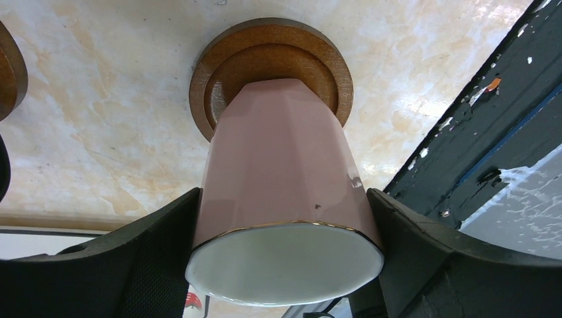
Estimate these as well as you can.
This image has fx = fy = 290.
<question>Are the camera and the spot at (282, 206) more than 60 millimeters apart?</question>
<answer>Yes.</answer>
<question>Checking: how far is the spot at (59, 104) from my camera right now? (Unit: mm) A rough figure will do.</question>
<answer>Around 191 millimeters.</answer>
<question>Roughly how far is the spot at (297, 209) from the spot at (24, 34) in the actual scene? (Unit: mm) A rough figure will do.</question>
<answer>Around 186 millimeters.</answer>
